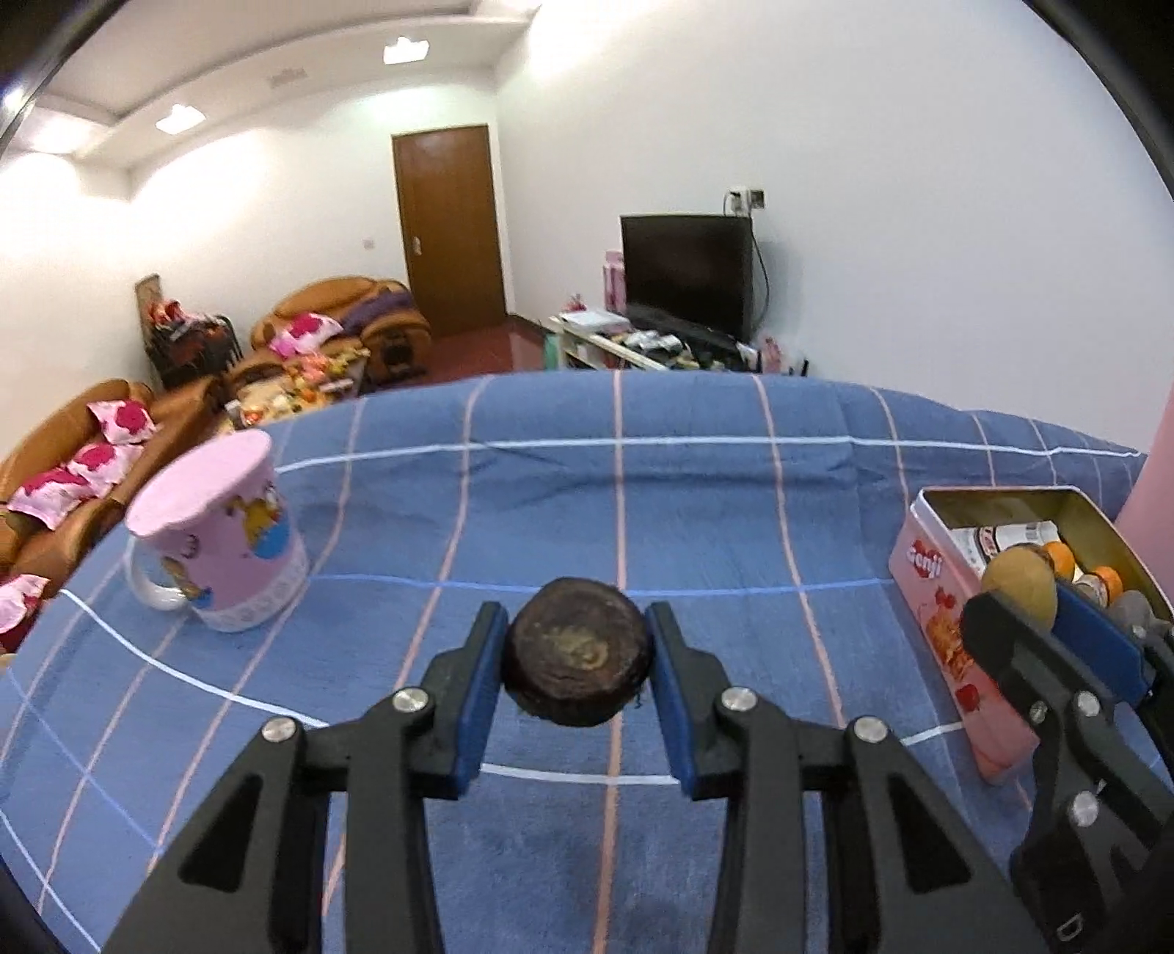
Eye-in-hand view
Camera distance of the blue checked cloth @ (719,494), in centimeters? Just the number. 23.9
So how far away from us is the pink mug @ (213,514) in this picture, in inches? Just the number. 6.4
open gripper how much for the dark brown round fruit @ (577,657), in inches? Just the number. 1.4
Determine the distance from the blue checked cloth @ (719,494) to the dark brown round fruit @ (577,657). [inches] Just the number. 6.5
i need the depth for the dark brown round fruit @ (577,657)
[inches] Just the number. 3.9
